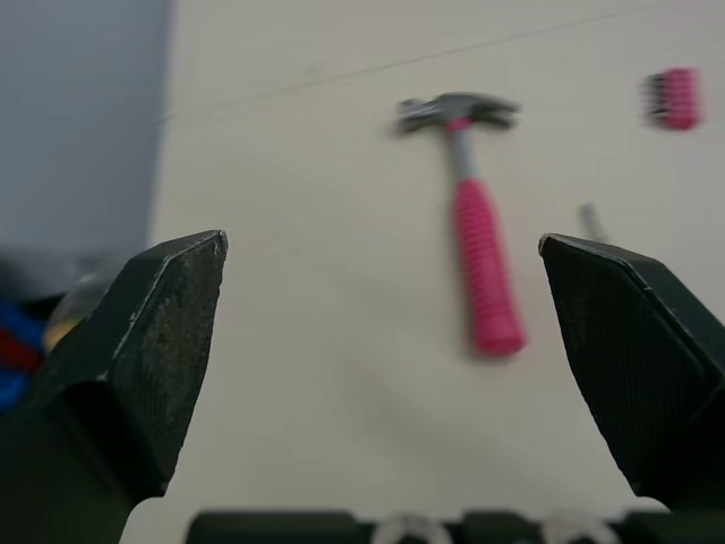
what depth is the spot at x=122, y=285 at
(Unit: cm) 6.7 centimeters
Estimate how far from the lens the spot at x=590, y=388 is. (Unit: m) 0.079 meters
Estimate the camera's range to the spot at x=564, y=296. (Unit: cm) 9.0 centimeters
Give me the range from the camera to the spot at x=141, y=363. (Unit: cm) 6.0 centimeters
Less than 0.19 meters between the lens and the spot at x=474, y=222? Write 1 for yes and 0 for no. 0
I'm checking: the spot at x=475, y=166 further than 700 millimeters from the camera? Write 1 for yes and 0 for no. 0
